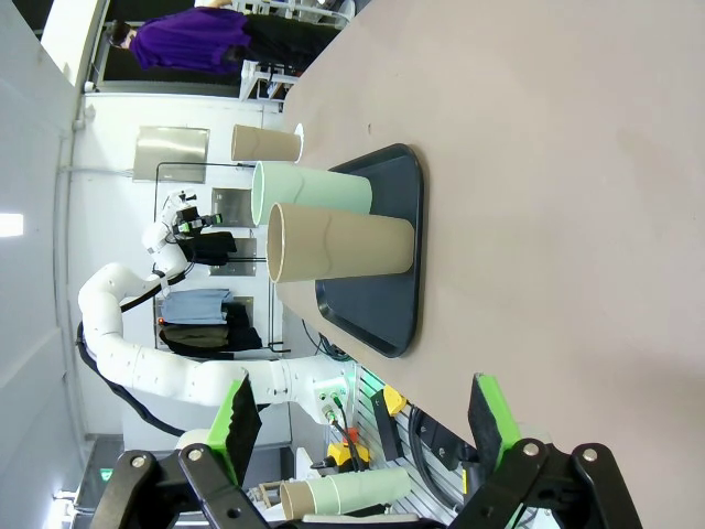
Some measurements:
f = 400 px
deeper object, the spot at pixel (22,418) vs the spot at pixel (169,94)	the spot at pixel (169,94)
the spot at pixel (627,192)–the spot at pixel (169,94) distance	459.1 cm
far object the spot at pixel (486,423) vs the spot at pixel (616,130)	the spot at pixel (616,130)
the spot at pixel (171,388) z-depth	84.1 cm
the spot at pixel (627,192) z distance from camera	21.7 cm
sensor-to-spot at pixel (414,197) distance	45.0 cm
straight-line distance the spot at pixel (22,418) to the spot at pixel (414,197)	343.7 cm
